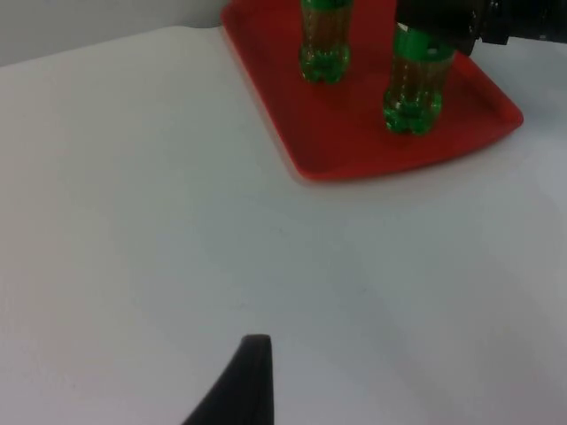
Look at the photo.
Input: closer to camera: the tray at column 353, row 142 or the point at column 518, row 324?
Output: the point at column 518, row 324
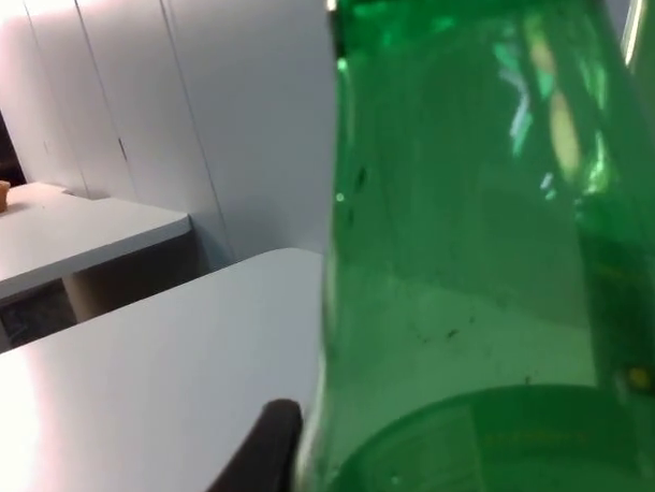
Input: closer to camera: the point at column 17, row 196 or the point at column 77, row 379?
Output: the point at column 77, row 379
